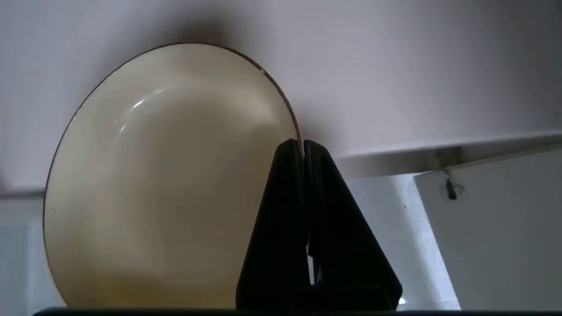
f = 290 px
<question>Say which is more distant from the camera: the small cream bowl at (167, 175) or the surface at (468, 32).
(1) the small cream bowl at (167, 175) (2) the surface at (468, 32)</question>
<answer>2</answer>
<question>What is the true 3D distance from the surface at (239, 132) to the small cream bowl at (167, 175)?
(1) 5.2 centimetres (2) 2.7 centimetres</question>
<answer>1</answer>
<question>Report the depth value at the surface at (239, 132).
(1) 71.9 centimetres (2) 16.4 centimetres (3) 34.3 centimetres</question>
<answer>2</answer>
<question>Who is nearer to the camera, the surface at (198, 294) or the surface at (516, 111)?
(1) the surface at (198, 294) (2) the surface at (516, 111)</question>
<answer>1</answer>
